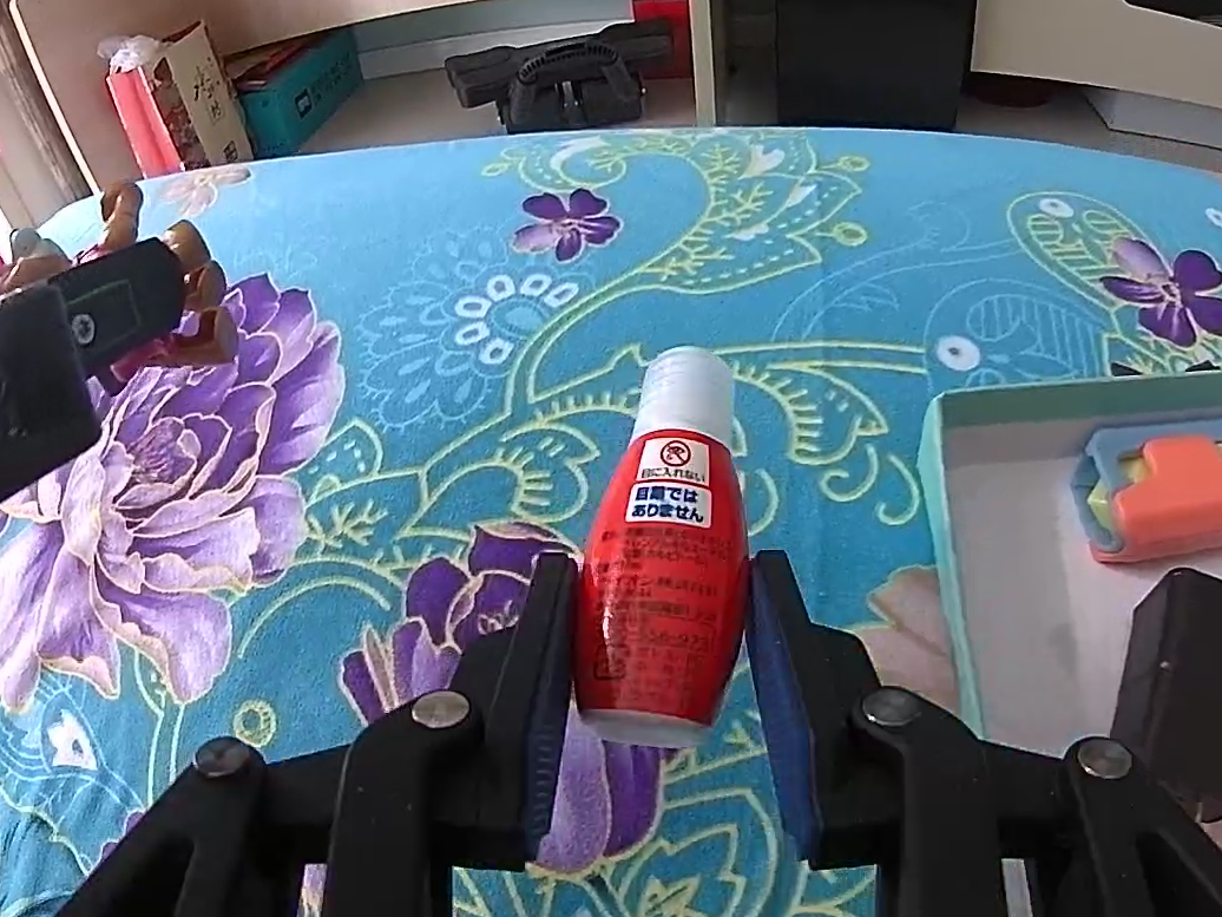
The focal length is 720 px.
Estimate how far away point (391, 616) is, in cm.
18.3
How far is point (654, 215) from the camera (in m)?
0.282
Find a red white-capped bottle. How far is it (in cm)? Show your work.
Position in the image: (658, 581)
Edge pixels: (587, 541), (748, 552)
Size in pixels = sqrt((748 - 587)**2 + (552 - 541)**2) = 161 px
Actual size ~ 2.6 cm
Depth = focal length * actual size / size in pixels = 720 * 2.6 / 161 = 11.6 cm
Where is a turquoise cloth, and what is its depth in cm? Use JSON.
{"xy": [717, 286], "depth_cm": 25.3}
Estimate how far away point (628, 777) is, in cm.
15.1
